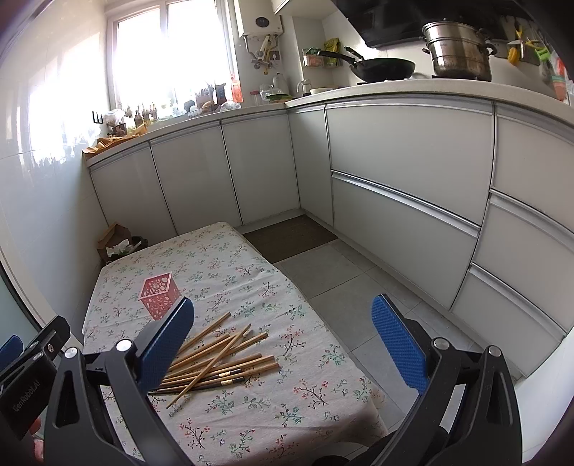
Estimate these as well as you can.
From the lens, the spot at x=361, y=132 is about 28.3 in away.
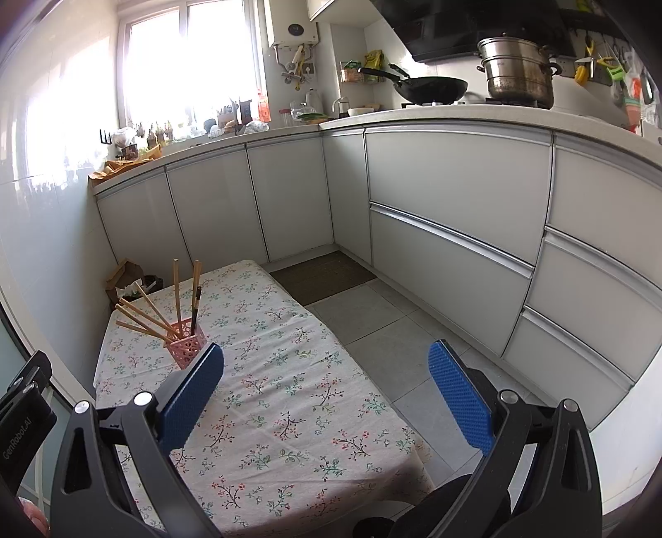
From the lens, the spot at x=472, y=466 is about 17.1 in away.
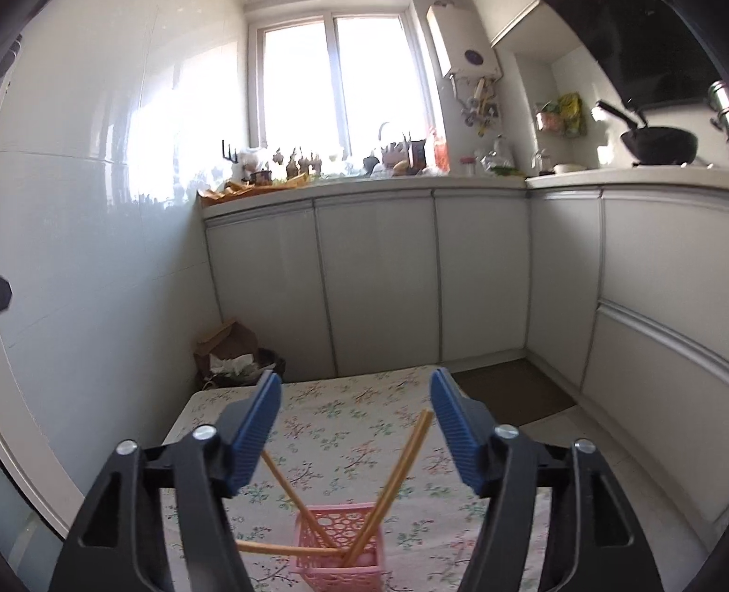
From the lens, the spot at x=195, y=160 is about 31.7 in away.
